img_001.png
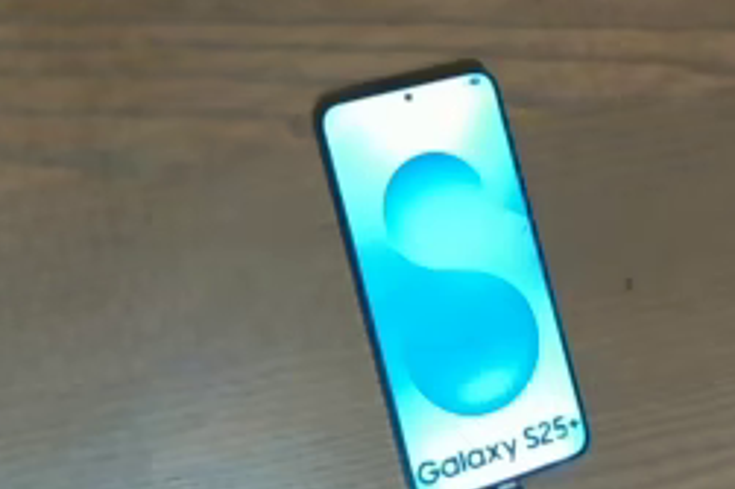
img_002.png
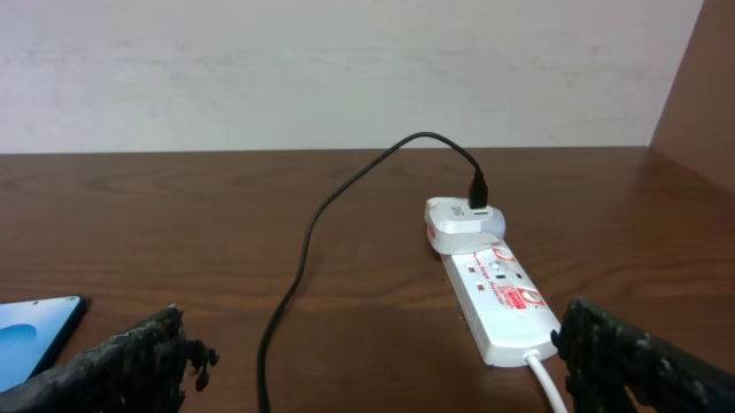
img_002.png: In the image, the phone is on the left.
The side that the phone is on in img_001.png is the right.
